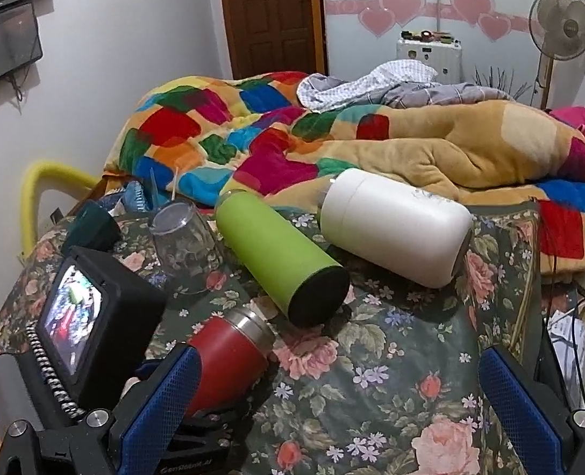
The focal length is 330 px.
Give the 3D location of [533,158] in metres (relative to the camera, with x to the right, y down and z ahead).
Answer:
(0.460, -0.164, 0.509)

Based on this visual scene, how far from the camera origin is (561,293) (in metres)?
0.435

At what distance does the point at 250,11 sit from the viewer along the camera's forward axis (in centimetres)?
233.1

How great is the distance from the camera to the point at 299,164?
0.704m

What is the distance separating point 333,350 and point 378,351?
39mm

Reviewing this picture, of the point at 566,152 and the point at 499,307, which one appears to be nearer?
the point at 499,307

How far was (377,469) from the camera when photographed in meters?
0.191

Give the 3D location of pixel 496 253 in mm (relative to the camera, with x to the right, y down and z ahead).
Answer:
(252, 17, 360)

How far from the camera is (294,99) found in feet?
3.399

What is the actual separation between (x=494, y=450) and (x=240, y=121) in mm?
974

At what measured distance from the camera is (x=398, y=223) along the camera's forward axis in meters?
0.272

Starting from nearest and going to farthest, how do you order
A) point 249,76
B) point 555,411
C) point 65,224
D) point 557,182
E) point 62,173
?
point 555,411 < point 557,182 < point 65,224 < point 62,173 < point 249,76

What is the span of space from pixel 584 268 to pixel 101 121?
2.005 meters

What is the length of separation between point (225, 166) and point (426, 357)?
2.223 ft

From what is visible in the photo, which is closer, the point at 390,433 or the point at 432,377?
the point at 390,433

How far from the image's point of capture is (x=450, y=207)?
261 mm

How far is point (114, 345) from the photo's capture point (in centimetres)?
12.0

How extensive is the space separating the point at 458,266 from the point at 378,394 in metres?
0.132

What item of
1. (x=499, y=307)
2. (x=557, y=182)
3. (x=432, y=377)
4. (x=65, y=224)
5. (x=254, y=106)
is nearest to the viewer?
(x=432, y=377)

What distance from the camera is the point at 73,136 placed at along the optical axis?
4.324 ft

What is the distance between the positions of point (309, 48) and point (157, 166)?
2251 mm

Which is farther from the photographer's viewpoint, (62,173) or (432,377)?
(62,173)

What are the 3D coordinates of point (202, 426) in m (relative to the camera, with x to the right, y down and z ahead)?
(-0.059, 0.115, 0.177)
